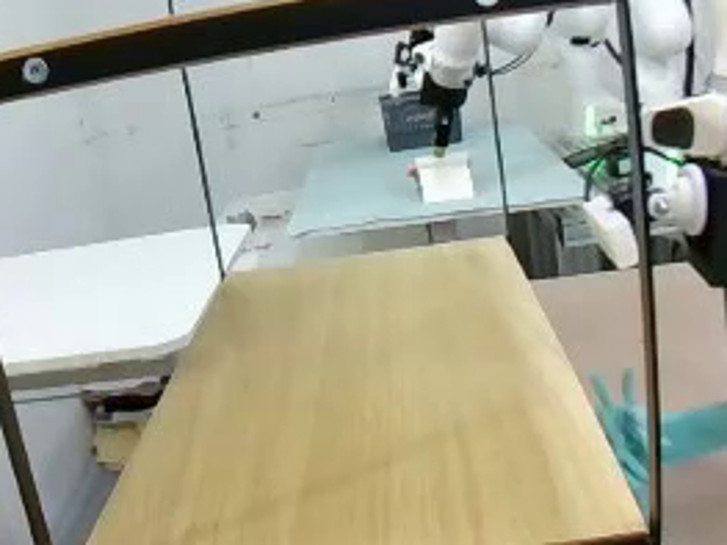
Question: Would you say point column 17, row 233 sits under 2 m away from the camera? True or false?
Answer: false

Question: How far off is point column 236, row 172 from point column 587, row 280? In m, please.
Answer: around 2.56 m

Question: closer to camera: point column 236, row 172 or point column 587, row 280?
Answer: point column 587, row 280

